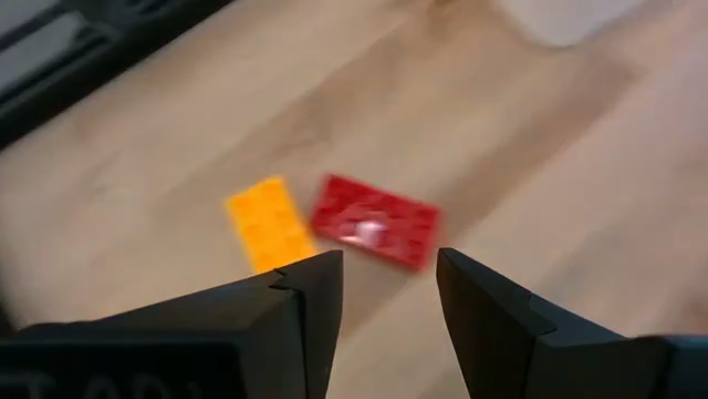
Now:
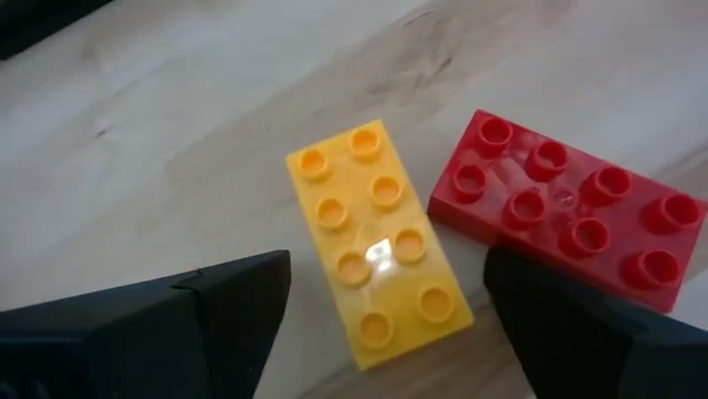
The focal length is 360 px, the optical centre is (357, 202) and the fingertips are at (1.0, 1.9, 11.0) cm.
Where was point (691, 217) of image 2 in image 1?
[429, 218]
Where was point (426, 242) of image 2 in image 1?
[302, 244]
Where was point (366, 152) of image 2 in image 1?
[272, 196]
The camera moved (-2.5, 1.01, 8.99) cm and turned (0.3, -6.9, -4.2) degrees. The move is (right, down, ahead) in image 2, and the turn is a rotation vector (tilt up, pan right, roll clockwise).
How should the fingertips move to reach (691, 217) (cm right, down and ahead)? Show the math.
In image 1: (429, 218)
Lens distortion: small
Corrected for the turn = (429, 218) rotated by (-0.3, 6.9, 4.2) degrees = (474, 227)
Disparity in x = 474 − 691 = -217 px
Pixels from centre = 474 − 357 = 117 px
Depth = (focal length × move right − pixels from centre × move ahead) ÷ disparity = (360 × (-2.5) − 117 × 8.99) ÷ (-217) = (-900 − 1051.83) ÷ (-217) = -1951.83 ÷ (-217) = 9.0 cm
Right of the camera ≈ 8.5 cm
Down from the camera ≈ 0.4 cm
Offset = (right, down, depth) − fingertips = (8.5, 0.4, 9.0) − (1.0, 1.9, 11.0) = (7.5, -1.5, -2.0) cm
If I closed now, would that point be between the fingertips? no
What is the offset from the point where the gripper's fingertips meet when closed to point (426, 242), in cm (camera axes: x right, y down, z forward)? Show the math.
In image 1: (302, 244)
Lens distortion: small
Corrected for the turn = (302, 244) rotated by (-0.3, 6.9, 4.2) degrees = (343, 243)
Disparity in x = 343 − 426 = -83 px
Pixels from centre = 343 − 357 = -14 px
Depth = (focal length × move right − pixels from centre × move ahead) ÷ disparity = (360 × (-2.5) − (-14) × 8.99) ÷ (-83) = (-900 − (-125.86)) ÷ (-83) = -774.14 ÷ (-83) = 9.3 cm
Right of the camera = (x − centre x) × depth ÷ focal length = (426 − 357) × 9.3 ÷ 360 = 1.8 cm
Down from the camera = (y − centre y) × depth ÷ focal length = (242 − 202) × 9.3 ÷ 360 = 1.0 cm
Offset = (right, down, depth) − fingertips = (1.8, 1.0, 9.3) − (1.0, 1.9, 11.0) = (0.8, -0.9, -1.7) cm
If I closed now, would that point be between the fingertips? maybe
